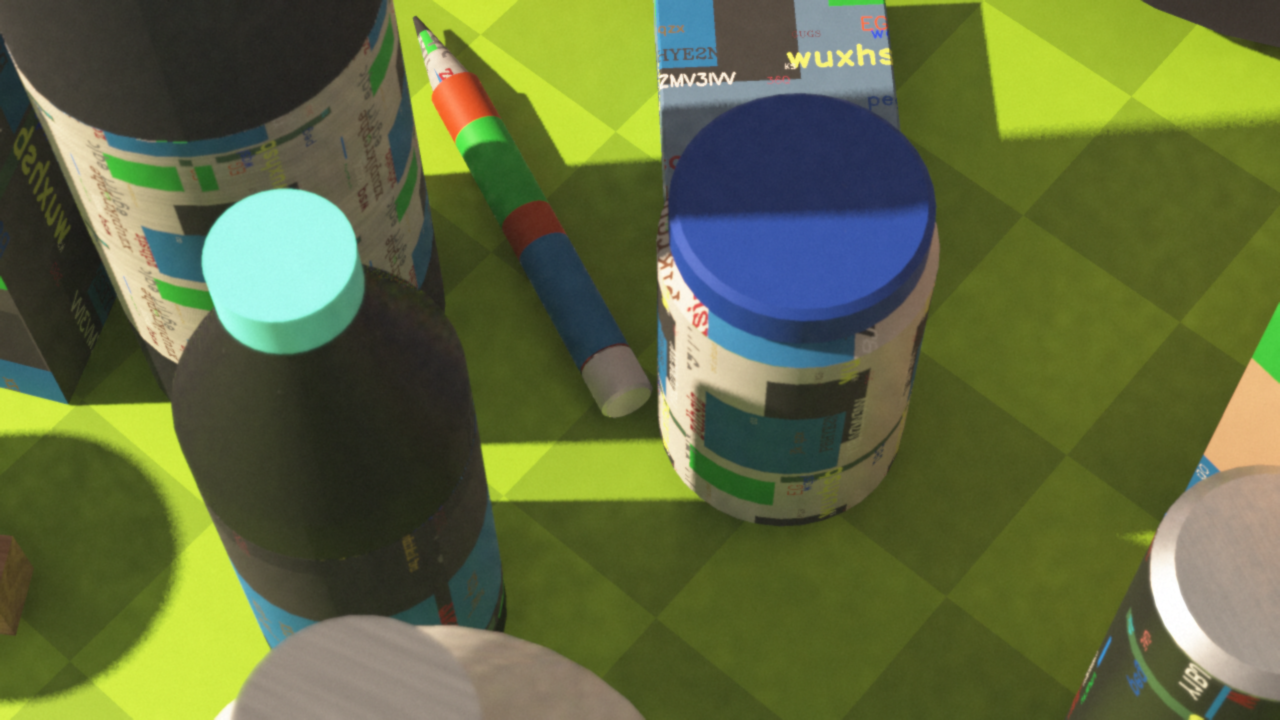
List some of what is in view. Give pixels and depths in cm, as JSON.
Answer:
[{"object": "bottle", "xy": [334, 430], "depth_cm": 45.4}]

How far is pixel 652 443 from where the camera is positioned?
2.039ft

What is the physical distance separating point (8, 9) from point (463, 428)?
130mm

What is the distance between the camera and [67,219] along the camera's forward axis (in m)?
0.597

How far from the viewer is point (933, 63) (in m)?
0.681

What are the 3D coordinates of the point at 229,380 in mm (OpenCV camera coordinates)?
(-84, 4, 453)

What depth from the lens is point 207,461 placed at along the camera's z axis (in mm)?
469

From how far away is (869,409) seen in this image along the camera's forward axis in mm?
553

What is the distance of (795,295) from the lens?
50.7 cm

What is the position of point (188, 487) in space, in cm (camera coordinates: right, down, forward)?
(-12.6, 3.5, 61.7)

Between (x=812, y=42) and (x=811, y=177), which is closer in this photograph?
(x=811, y=177)

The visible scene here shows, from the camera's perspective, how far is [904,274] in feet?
1.675

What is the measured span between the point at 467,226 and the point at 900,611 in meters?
0.172

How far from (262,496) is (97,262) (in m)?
0.185

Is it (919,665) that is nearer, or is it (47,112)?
(47,112)

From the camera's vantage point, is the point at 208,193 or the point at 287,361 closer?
the point at 287,361

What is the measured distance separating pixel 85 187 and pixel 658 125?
0.205 m

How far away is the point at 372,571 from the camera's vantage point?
493 millimetres
